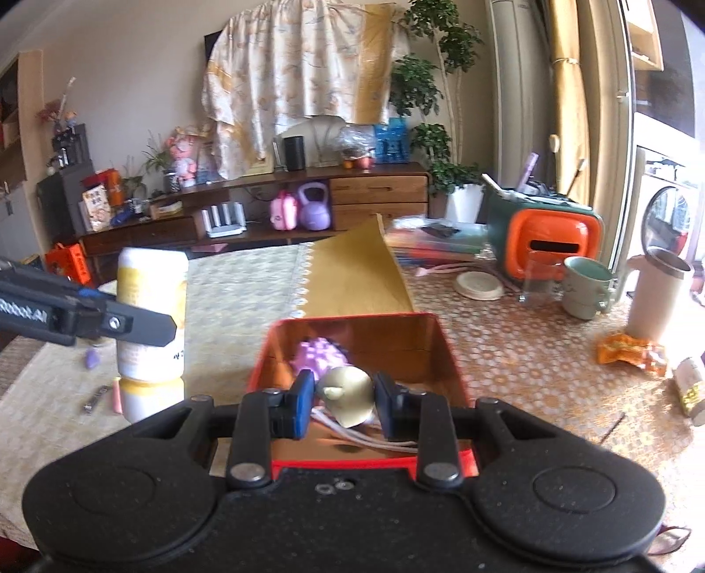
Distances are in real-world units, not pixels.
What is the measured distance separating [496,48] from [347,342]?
170.3 centimetres

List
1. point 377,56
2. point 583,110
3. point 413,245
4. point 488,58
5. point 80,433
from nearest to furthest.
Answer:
1. point 80,433
2. point 413,245
3. point 583,110
4. point 488,58
5. point 377,56

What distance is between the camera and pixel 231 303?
525mm

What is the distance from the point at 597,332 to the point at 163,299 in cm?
51.8

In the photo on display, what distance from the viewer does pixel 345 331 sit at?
0.360m

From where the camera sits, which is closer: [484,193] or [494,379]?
[494,379]

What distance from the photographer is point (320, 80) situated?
4.984 feet

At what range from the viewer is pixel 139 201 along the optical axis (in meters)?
1.987

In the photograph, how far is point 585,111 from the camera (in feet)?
3.295

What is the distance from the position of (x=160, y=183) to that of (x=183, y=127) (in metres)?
0.446

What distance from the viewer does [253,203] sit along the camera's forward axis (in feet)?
6.632

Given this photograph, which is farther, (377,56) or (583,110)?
(377,56)

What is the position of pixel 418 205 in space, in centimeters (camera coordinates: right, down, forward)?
(37.3, -49.7, 162.8)

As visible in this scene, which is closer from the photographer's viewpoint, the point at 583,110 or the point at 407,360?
the point at 407,360

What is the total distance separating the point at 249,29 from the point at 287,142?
79.5cm

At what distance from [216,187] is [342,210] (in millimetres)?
778

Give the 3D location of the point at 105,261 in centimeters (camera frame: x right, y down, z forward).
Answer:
(-191.8, -31.5, 209.0)

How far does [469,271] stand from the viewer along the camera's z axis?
55.7 cm

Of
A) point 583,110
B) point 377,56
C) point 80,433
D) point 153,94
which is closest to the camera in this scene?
point 80,433

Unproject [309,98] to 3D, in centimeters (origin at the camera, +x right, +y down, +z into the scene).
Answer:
(-20.6, -111.4, 156.0)

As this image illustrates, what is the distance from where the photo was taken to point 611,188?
1.103 metres

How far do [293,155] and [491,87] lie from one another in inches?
48.05

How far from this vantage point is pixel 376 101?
60.90 inches
